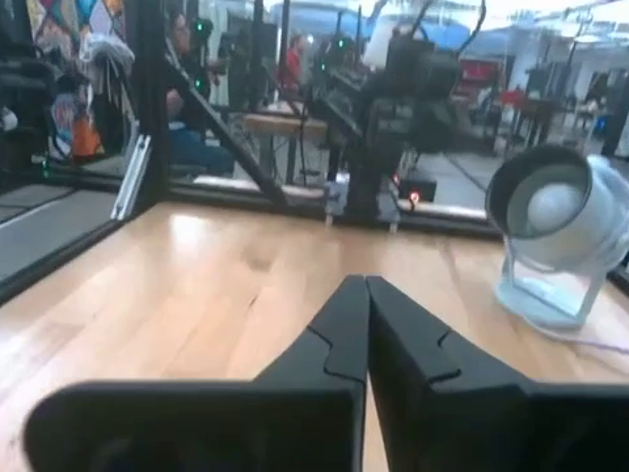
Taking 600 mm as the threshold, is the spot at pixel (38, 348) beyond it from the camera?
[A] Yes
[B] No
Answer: B
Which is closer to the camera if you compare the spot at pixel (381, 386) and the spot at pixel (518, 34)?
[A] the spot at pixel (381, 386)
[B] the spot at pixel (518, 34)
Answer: A
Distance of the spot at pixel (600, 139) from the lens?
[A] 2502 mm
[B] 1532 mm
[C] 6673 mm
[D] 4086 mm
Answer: D
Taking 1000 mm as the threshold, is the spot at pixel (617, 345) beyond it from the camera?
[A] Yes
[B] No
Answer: B
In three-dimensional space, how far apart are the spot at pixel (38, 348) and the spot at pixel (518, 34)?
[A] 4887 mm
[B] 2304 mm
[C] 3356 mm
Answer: A
